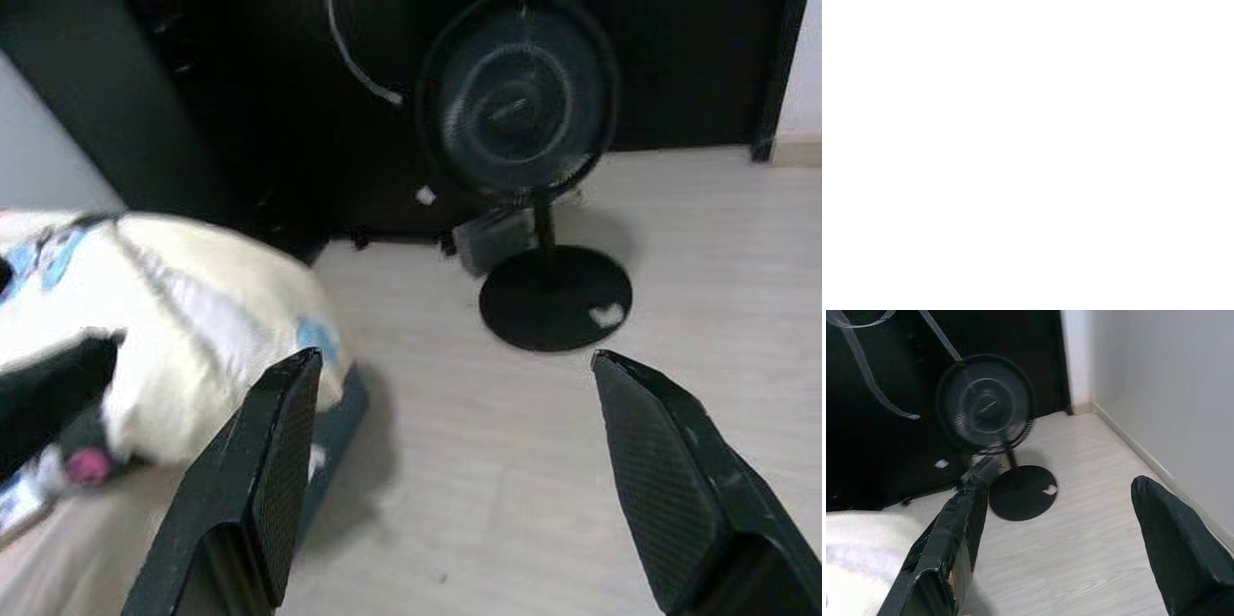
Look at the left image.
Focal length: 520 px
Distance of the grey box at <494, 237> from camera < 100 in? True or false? True.
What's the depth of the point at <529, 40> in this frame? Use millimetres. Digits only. 779
